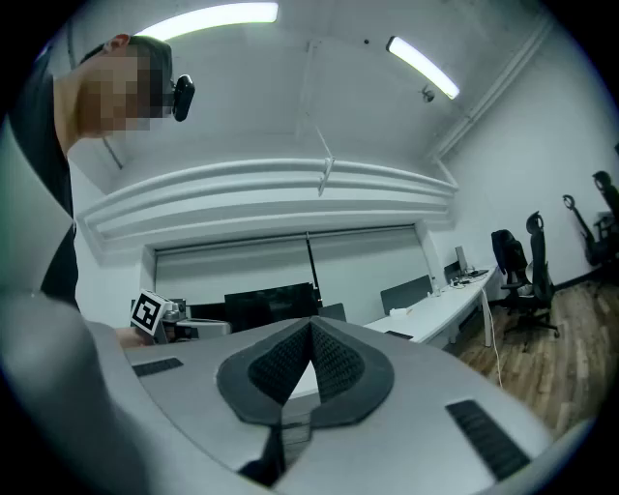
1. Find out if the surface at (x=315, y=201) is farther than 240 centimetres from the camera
nope
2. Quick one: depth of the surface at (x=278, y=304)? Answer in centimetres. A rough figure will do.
That's 95 centimetres.
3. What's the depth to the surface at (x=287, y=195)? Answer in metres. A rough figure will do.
Looks like 1.40 metres.
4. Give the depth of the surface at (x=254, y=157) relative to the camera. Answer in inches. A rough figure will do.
Close to 65 inches.
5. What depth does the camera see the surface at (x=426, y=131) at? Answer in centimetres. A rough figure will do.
186 centimetres, roughly.
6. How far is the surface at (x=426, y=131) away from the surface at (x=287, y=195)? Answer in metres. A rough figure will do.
Approximately 2.92 metres.
